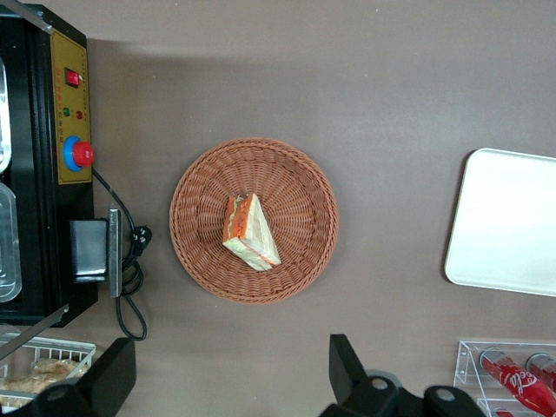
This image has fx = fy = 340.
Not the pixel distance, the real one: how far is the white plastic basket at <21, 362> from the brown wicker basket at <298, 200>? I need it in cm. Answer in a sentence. The estimated distance from the brown wicker basket at <298, 200> to the white plastic basket at <21, 362> is 60.8 centimeters.
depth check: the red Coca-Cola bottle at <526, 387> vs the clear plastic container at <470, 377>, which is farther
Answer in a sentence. Comparing the red Coca-Cola bottle at <526, 387> with the clear plastic container at <470, 377>, the object at greater depth is the clear plastic container.
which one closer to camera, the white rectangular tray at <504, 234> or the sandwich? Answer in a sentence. Of the white rectangular tray at <504, 234> and the sandwich, the one in front from the camera's view is the sandwich.
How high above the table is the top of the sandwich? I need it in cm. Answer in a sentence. The top of the sandwich is 13.0 centimeters above the table.
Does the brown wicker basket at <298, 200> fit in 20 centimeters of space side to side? nope
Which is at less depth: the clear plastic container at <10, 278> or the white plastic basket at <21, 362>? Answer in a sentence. Of the clear plastic container at <10, 278> and the white plastic basket at <21, 362>, the camera is closer to the clear plastic container.
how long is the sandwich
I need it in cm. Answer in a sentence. Measured along its longest side, the sandwich is about 14.0 centimeters.
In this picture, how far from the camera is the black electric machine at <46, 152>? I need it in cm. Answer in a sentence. The camera depth at the black electric machine at <46, 152> is 48.7 centimeters.
